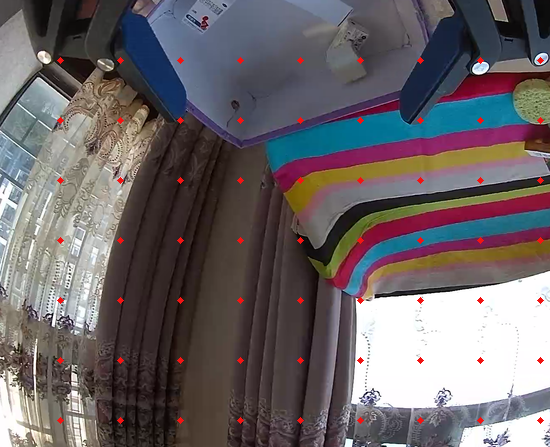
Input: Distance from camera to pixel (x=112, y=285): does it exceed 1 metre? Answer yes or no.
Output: No.
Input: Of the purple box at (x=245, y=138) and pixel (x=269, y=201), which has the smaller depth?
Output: The purple box at (x=245, y=138).
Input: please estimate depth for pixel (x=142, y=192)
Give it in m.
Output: 0.808 metres.
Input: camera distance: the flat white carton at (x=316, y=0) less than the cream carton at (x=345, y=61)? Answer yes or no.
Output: Yes.
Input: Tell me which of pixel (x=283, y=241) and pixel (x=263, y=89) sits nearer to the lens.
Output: Pixel (x=263, y=89).
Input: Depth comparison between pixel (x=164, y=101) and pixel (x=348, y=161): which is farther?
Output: Pixel (x=348, y=161).
